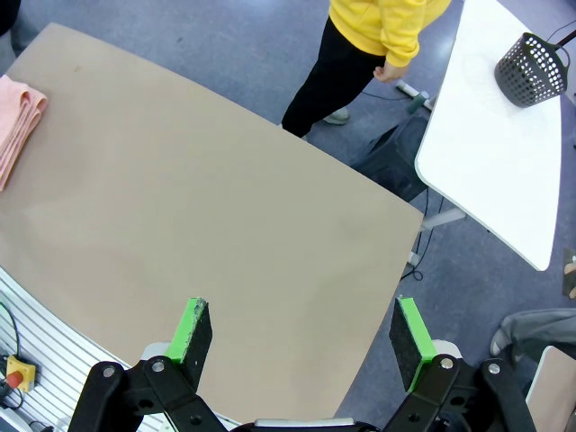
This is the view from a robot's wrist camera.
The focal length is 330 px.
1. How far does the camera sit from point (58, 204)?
Maybe 58cm.
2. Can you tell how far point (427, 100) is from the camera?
Its depth is about 183cm.
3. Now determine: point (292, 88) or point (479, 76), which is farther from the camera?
Probably point (292, 88).
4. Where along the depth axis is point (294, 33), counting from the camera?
Around 178cm.
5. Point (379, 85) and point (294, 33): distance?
About 62cm apart.
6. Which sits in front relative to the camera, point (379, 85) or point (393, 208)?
Point (393, 208), it seems.
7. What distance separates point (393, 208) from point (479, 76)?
The distance is about 63cm.
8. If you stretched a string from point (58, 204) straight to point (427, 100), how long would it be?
It comes to 200cm.
